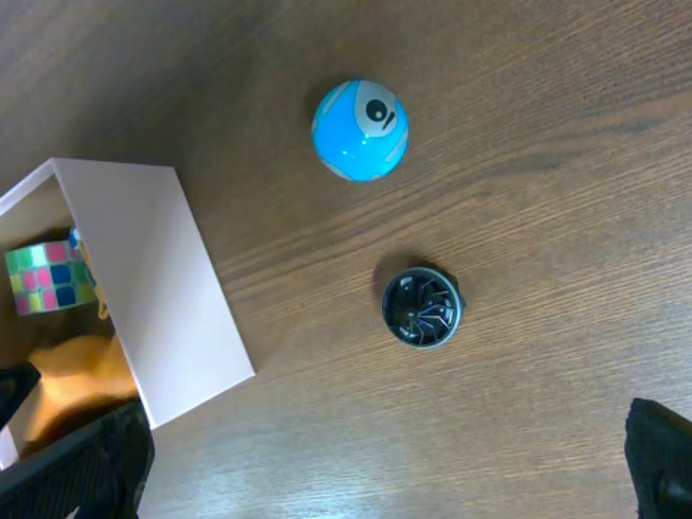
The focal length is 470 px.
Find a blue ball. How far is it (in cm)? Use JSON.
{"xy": [359, 129], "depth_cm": 26.6}
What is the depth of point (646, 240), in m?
0.265
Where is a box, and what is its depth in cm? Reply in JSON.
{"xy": [123, 202], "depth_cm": 33.4}
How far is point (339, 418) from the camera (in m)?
0.361
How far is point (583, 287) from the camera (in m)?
0.281
